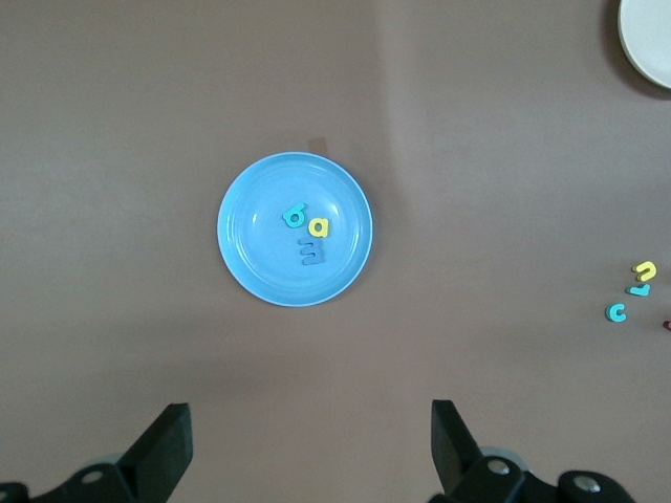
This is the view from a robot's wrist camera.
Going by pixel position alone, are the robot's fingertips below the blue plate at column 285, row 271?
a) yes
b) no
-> a)
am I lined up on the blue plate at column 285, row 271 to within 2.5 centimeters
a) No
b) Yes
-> a)
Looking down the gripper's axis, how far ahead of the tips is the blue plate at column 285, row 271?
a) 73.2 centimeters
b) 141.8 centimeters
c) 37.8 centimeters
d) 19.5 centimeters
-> c)
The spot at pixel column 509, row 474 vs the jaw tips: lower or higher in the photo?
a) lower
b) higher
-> a)
